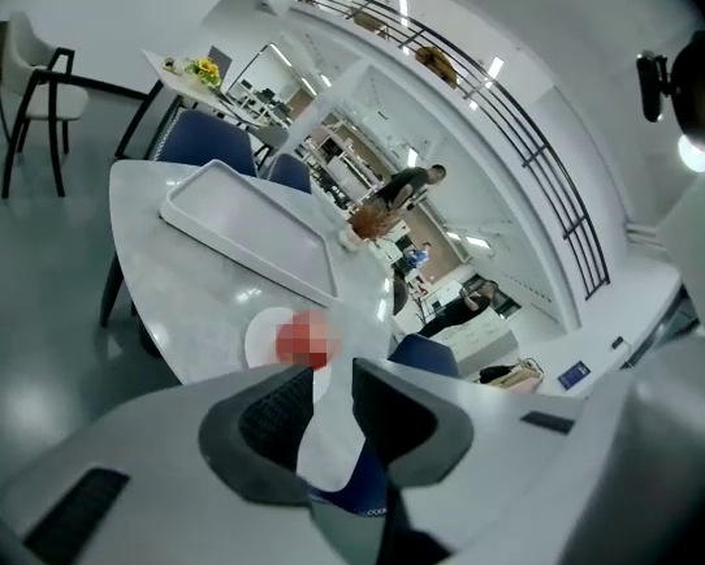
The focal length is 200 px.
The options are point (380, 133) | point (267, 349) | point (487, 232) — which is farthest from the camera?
point (487, 232)

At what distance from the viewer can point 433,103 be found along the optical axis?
1.922 meters

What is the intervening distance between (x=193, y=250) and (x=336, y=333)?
0.305 m

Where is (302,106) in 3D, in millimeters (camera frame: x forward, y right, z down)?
(4512, -1400, -5332)

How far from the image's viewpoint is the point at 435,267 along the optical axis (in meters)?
5.603

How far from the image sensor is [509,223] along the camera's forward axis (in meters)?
2.850

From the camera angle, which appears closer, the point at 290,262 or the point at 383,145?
the point at 290,262

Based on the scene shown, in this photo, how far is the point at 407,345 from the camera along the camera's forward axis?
39.51 inches

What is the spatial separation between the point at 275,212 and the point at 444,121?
9.152 ft

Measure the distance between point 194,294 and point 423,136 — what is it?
440.8 cm

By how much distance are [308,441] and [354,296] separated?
424mm

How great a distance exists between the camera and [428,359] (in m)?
0.875

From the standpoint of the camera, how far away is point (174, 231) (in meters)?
0.216

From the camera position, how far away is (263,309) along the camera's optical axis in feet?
0.947

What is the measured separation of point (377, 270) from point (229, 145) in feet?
2.767

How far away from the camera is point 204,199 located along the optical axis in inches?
11.19

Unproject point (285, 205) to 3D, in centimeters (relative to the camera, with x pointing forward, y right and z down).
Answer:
(59.1, -21.7, -25.4)

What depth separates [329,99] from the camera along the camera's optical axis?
7.091 feet

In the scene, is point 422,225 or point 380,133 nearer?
point 380,133

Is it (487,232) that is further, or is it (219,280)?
(487,232)

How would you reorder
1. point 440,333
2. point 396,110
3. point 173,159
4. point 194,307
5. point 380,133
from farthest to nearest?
1. point 440,333
2. point 396,110
3. point 380,133
4. point 173,159
5. point 194,307

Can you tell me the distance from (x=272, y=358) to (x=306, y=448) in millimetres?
122

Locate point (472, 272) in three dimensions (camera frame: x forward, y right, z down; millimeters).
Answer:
(5357, 3507, -241)
